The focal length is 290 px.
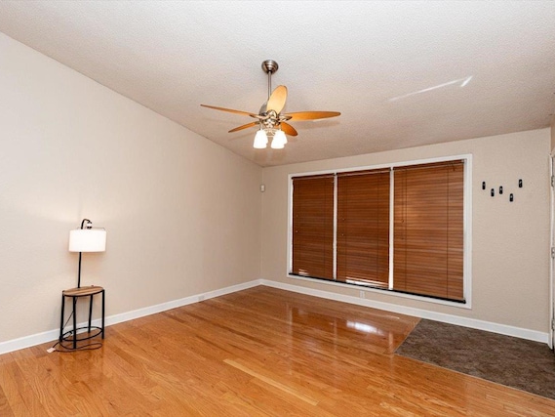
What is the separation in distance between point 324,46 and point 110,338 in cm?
384

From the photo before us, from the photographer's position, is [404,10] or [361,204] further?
[361,204]

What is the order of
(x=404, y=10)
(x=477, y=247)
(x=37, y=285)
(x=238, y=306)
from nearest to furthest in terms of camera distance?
(x=404, y=10) < (x=37, y=285) < (x=477, y=247) < (x=238, y=306)

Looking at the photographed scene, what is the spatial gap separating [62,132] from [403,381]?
444 cm

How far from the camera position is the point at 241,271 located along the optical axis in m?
5.66

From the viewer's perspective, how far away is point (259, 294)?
210 inches

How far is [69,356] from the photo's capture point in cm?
288

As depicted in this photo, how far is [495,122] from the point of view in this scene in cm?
339

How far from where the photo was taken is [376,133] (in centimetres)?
399

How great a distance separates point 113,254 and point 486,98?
4690mm

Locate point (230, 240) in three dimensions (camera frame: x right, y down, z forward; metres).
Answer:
(-0.90, 0.61, 5.45)

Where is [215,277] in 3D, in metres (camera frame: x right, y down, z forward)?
(-1.12, 1.24, 5.12)

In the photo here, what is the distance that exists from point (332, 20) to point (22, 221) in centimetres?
362

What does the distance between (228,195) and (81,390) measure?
11.8 feet

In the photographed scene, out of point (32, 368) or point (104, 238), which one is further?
point (104, 238)

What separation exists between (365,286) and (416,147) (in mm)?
2334

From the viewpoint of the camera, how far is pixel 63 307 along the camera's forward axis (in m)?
3.19

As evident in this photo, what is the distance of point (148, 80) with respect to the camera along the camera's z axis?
11.3ft

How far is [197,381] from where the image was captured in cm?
250

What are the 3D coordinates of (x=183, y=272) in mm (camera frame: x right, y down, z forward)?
(-1516, 1038, 4614)

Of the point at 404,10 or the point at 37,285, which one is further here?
the point at 37,285

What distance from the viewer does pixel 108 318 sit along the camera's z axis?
3.71 metres

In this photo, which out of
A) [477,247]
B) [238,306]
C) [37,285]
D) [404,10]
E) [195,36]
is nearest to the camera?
[404,10]
